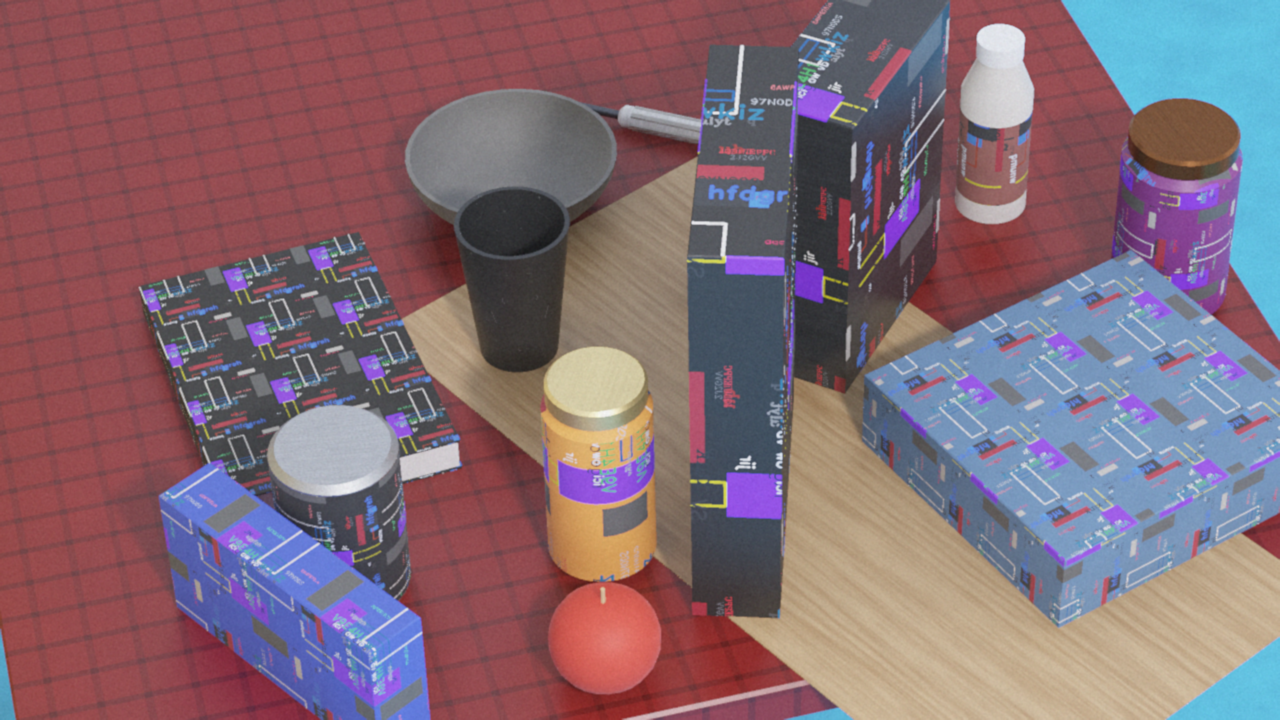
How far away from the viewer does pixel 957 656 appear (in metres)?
1.829

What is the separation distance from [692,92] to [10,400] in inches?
20.82

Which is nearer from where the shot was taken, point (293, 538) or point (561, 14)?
point (293, 538)

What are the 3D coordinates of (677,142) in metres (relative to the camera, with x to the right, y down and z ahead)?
(0.026, -0.148, 2.191)

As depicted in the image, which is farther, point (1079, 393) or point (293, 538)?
point (1079, 393)

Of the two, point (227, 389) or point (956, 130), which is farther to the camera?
point (956, 130)

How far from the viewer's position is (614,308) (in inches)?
81.18

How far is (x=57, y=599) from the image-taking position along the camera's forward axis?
6.164 feet

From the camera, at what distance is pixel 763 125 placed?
1.759 m

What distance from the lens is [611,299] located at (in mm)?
2069

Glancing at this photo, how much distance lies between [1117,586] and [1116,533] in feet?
0.149

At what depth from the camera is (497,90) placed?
217.1 centimetres

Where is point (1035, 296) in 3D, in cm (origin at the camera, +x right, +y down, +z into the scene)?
(24.3, -3.9, 197.6)

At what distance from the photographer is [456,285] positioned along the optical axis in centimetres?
208.3

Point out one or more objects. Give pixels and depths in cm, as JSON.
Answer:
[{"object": "box", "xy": [742, 329], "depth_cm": 170.8}, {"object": "can", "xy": [345, 489], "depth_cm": 178.7}]

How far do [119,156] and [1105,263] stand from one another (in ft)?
2.224

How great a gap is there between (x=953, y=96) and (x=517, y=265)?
0.421 metres

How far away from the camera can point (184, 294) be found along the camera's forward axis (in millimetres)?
2047
